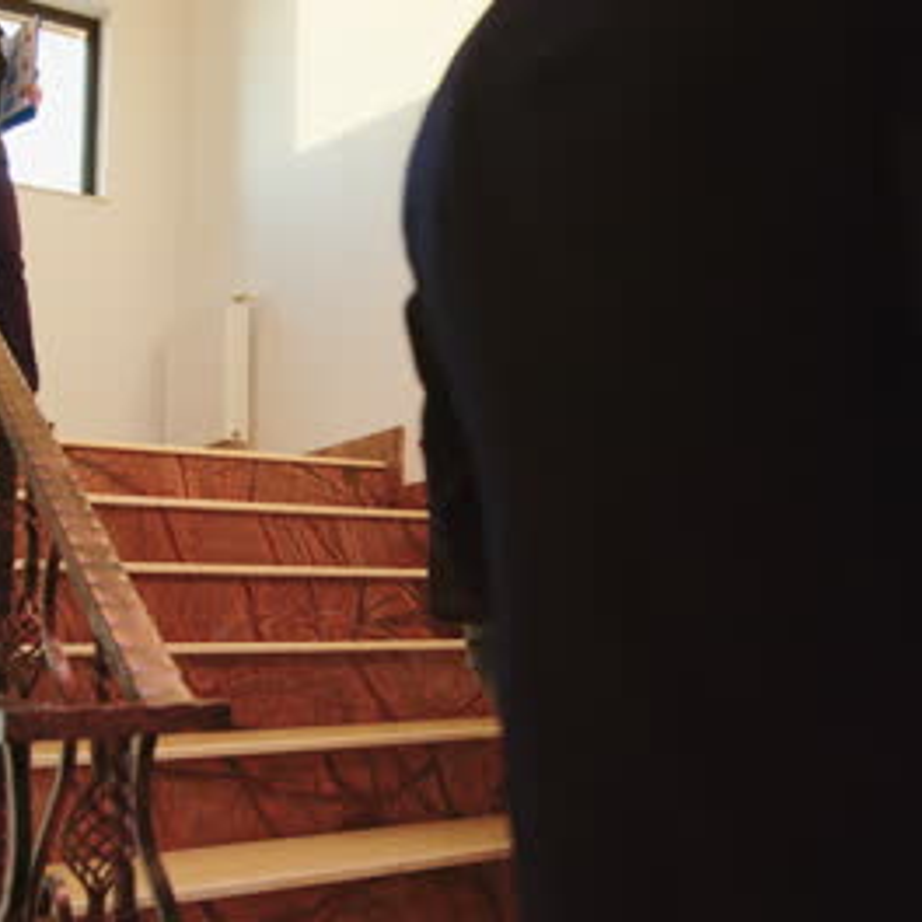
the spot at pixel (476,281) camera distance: 232 centimeters.
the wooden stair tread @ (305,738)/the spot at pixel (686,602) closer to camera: The spot at pixel (686,602).
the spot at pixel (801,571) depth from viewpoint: 215 centimeters.
